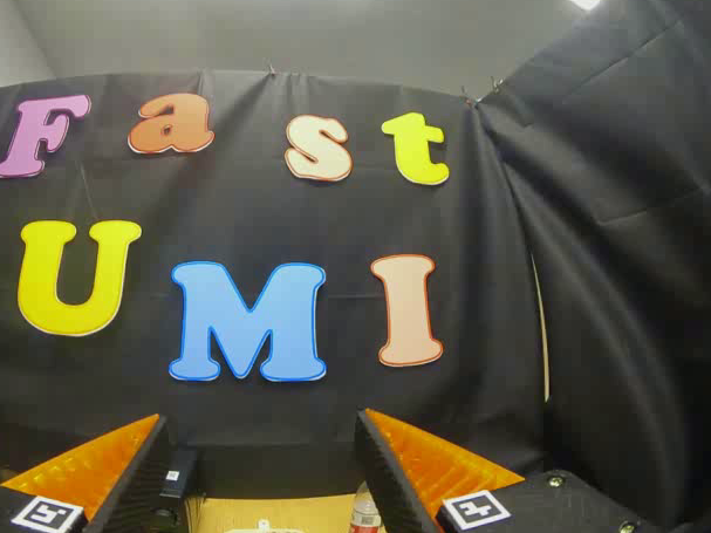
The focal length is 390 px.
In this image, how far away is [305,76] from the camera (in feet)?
3.426

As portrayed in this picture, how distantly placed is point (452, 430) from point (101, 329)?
84.7 centimetres

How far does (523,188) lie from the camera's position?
1.022 meters

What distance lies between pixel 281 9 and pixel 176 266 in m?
2.032

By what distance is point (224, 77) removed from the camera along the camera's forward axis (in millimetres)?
959

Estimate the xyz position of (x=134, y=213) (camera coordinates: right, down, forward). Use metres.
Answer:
(-0.497, -0.140, 0.742)

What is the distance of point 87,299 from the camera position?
653 mm

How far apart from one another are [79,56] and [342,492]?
3133 millimetres

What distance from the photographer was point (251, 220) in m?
0.816

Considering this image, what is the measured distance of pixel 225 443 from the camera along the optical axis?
26.11 inches

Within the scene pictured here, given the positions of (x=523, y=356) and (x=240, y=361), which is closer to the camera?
(x=240, y=361)

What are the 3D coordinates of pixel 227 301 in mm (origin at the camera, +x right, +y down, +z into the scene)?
(-262, 84, 743)

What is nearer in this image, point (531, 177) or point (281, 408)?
point (281, 408)

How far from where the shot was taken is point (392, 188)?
957 mm

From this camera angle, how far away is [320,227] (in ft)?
2.819

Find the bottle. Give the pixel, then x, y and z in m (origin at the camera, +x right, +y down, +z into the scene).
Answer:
(364, 524), at (0.052, 0.469, 0.480)

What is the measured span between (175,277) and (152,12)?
7.147 feet
